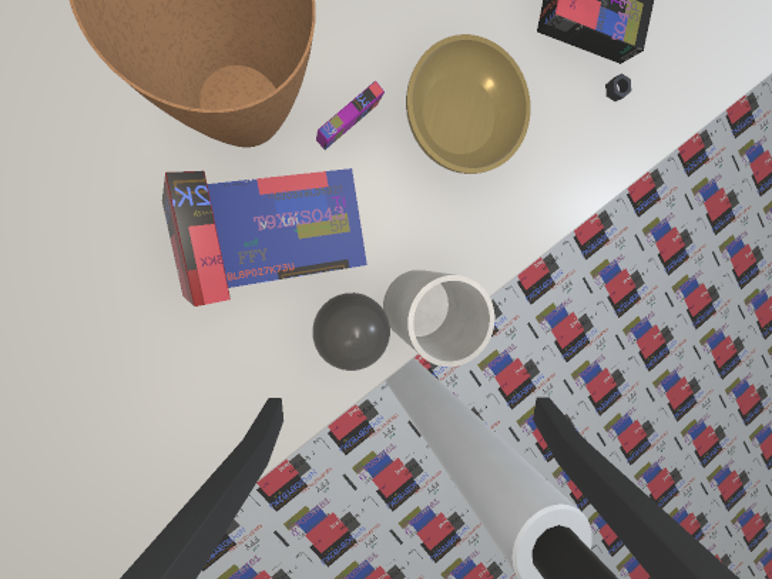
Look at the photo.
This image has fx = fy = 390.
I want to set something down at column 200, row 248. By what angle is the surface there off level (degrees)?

18 degrees

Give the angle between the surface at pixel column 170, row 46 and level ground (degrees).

81 degrees

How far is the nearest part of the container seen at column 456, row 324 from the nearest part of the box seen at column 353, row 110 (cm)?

12.0 centimetres

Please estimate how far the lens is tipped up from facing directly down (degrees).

14 degrees

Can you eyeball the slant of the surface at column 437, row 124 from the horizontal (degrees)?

0 degrees

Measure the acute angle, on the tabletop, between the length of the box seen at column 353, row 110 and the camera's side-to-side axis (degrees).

42 degrees

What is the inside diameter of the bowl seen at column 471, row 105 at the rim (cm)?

9.9 centimetres

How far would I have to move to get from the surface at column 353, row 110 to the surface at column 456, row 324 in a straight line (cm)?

18.5 centimetres

